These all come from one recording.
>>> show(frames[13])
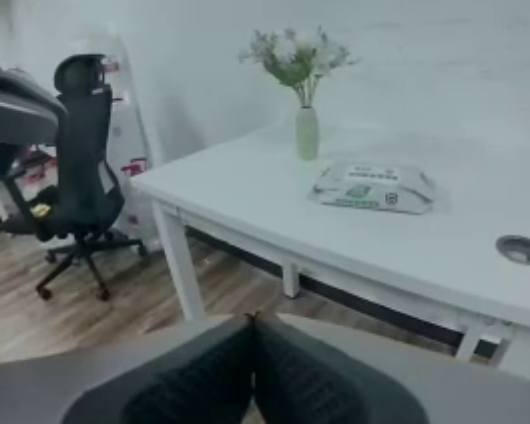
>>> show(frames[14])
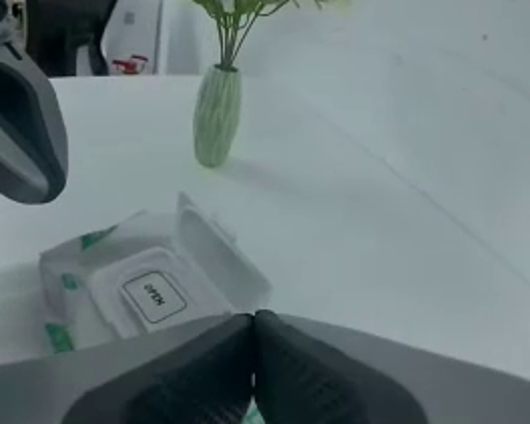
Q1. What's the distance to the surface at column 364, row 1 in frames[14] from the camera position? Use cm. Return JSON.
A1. {"answer_cm": 48.5}

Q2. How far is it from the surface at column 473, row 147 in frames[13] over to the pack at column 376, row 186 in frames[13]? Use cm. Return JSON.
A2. {"answer_cm": 45.0}

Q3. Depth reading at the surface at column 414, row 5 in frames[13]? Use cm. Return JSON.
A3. {"answer_cm": 71.4}

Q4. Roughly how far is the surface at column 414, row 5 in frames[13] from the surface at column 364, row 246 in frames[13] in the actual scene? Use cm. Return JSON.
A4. {"answer_cm": 75.7}

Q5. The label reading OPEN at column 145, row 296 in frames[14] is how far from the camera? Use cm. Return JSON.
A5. {"answer_cm": 20.3}

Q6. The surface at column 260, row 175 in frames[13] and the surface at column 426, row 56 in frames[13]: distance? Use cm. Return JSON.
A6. {"answer_cm": 61.2}

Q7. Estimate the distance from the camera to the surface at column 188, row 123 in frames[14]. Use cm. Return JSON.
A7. {"answer_cm": 50.0}

